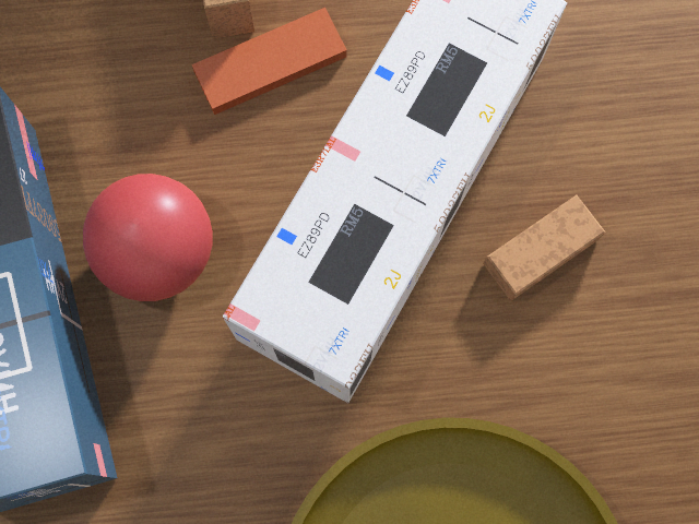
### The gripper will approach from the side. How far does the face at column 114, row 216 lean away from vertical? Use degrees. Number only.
68

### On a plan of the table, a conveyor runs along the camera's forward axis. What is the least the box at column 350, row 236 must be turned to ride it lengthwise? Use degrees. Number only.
28

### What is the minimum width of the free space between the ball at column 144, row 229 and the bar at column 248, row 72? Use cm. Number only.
4.7

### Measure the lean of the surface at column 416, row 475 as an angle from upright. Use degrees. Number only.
90

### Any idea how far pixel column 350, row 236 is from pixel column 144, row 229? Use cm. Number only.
8.6

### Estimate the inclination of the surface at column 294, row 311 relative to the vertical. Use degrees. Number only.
90

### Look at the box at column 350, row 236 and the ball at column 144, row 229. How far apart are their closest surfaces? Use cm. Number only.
2.5

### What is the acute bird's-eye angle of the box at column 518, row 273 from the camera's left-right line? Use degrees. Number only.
35

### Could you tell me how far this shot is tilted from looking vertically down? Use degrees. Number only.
13

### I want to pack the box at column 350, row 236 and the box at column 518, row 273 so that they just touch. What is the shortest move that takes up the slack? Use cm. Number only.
2.3

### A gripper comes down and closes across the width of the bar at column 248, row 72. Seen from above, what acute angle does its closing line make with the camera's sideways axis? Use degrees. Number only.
63

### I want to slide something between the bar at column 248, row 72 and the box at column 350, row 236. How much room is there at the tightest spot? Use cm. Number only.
2.5

